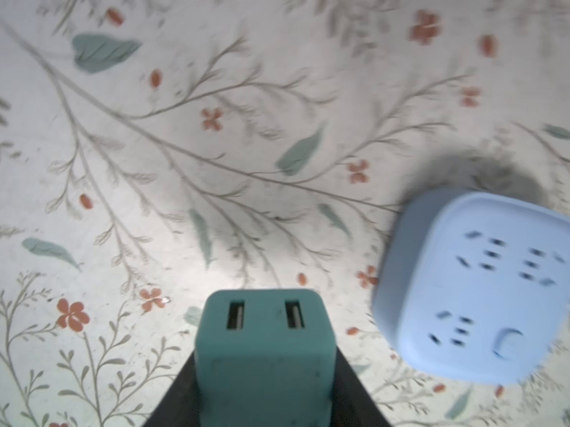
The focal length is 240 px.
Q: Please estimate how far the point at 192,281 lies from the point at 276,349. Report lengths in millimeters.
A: 89mm
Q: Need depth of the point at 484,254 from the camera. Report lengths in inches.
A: 5.3in
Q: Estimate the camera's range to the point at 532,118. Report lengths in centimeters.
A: 15.9cm
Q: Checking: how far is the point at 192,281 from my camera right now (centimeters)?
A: 13.9cm
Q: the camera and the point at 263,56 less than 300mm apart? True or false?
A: true
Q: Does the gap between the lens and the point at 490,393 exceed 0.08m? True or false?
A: true
